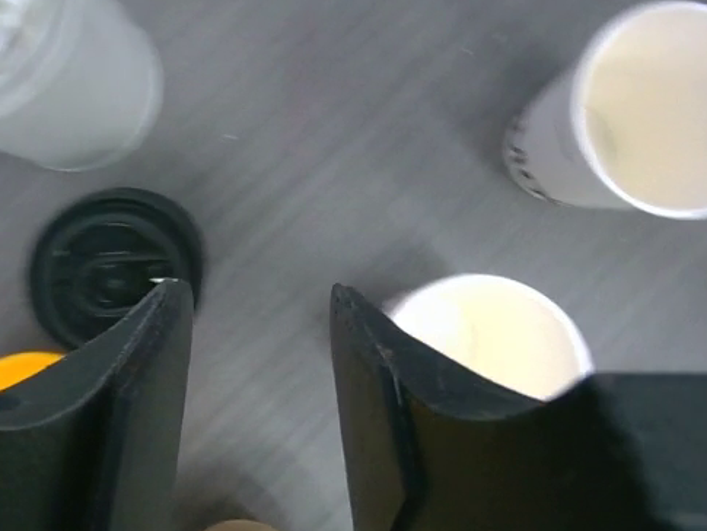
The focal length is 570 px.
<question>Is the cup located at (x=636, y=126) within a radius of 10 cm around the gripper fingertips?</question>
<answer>no</answer>
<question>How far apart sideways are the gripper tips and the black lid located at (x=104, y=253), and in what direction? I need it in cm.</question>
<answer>7.7 cm left</answer>
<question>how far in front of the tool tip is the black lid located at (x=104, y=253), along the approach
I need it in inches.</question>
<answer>approx. 3.3 in</answer>
